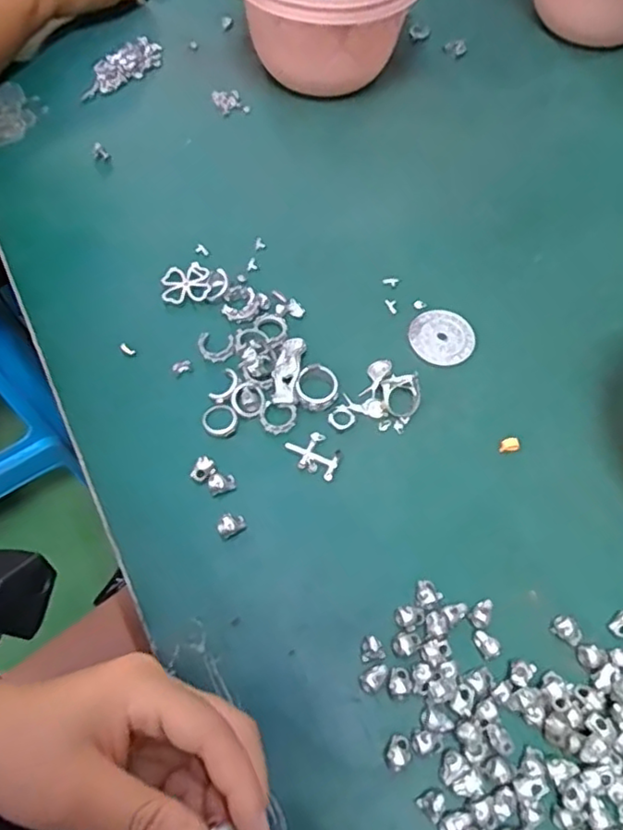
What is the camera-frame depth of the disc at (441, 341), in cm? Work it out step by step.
Edge pixels: (407, 338), (476, 338)
Physical size parallel to the image plane ≈ 4.6 cm
Size in the image = 476 - 407 = 69 px
Focal length ≈ 630 px
Distance from the camera = focal length * physical size / size in the image = 630 * 4.6 / 69 = 42.0 cm
